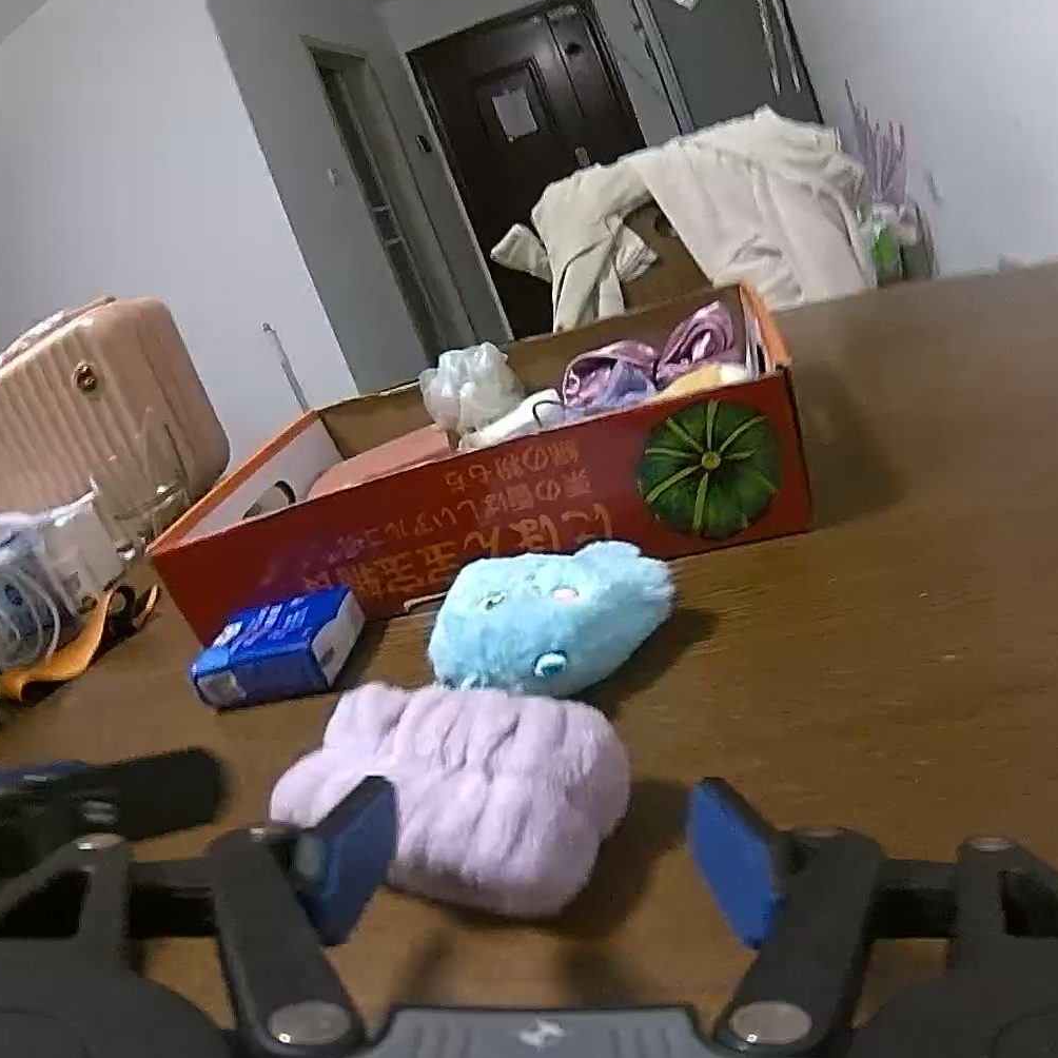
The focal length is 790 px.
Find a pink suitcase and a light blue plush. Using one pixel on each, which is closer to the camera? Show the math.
Pink suitcase: at (67, 417), depth ≈ 63.5 cm
Light blue plush: at (546, 616), depth ≈ 25.3 cm
Depths: 25.3 < 63.5
Answer: light blue plush
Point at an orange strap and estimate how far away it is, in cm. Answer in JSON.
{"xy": [14, 691], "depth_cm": 45.9}
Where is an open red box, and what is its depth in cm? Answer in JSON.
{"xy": [542, 512], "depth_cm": 32.3}
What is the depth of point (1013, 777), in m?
0.173
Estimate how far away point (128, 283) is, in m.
2.665
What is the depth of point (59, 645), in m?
0.532
